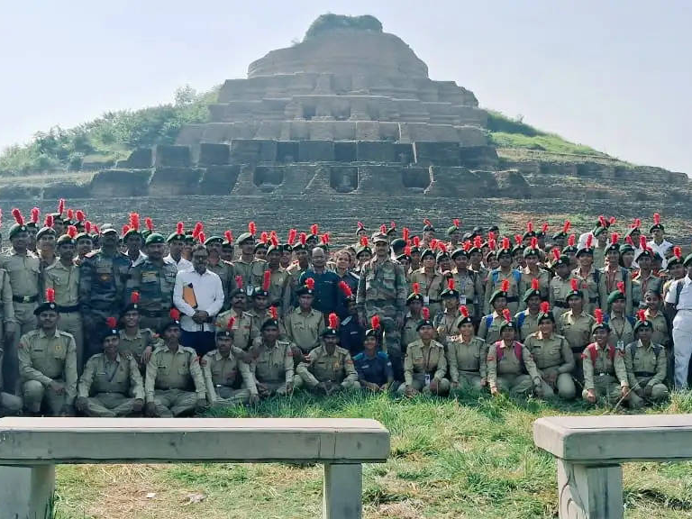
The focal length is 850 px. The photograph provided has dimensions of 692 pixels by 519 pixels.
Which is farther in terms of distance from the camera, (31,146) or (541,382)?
(31,146)

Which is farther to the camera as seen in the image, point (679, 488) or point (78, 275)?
point (78, 275)

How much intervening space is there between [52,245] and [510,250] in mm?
4548

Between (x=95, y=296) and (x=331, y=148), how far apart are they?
17.1 meters

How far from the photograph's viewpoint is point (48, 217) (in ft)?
30.2

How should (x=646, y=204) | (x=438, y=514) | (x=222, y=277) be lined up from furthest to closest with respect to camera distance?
(x=646, y=204) → (x=222, y=277) → (x=438, y=514)

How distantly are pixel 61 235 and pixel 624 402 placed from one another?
17.2 ft

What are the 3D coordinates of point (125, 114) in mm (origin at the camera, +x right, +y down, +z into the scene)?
(-8747, -5745, 33875)

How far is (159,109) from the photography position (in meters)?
34.3

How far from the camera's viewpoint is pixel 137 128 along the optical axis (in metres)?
31.3

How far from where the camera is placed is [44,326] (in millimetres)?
6807

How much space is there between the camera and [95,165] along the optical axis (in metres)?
27.0

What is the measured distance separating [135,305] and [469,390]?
297cm

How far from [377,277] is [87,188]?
1621cm

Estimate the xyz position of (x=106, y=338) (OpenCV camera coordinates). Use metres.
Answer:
(-1.93, 0.64, 6.88)

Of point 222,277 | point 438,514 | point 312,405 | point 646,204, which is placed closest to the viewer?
point 438,514

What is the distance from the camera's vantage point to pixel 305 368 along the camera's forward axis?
7.49 m

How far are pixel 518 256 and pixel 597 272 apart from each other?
90cm

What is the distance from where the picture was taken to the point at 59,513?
420 centimetres

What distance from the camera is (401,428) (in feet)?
19.3

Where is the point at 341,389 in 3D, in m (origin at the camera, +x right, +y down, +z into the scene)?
(-0.03, 1.13, 7.40)

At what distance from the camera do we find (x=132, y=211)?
2081 centimetres

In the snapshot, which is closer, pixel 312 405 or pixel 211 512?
pixel 211 512
